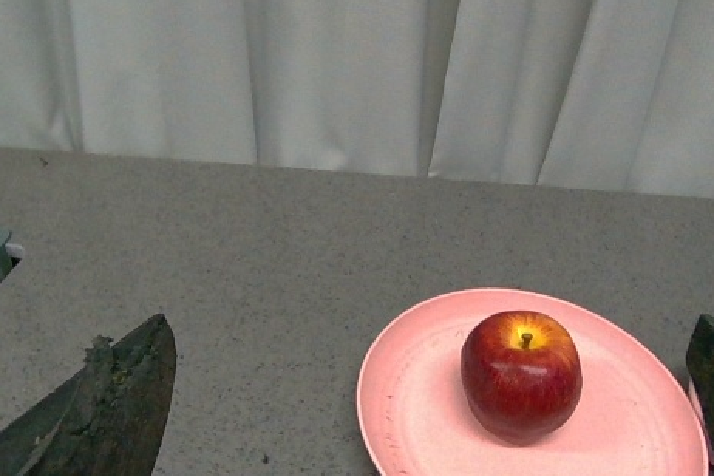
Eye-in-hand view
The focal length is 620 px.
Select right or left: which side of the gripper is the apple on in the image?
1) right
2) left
1)

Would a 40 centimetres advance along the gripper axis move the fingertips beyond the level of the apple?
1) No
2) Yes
2)

